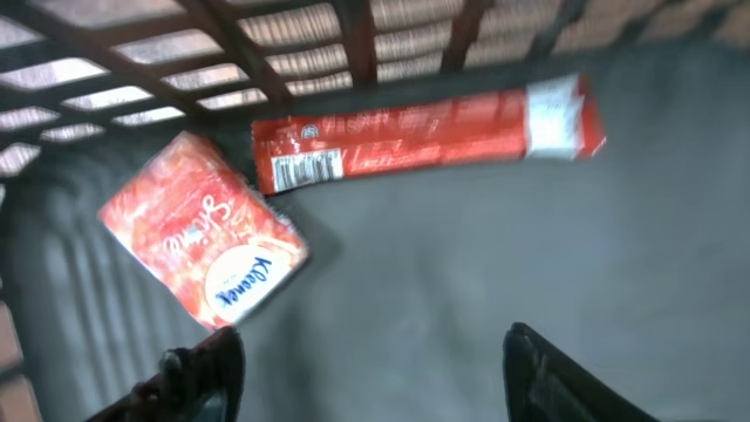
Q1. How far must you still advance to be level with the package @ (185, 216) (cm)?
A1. 6.8 cm.

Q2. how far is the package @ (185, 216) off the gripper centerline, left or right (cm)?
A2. 7.7 cm to the left.

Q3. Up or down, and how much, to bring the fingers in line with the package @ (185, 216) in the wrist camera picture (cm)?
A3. 0.2 cm up.

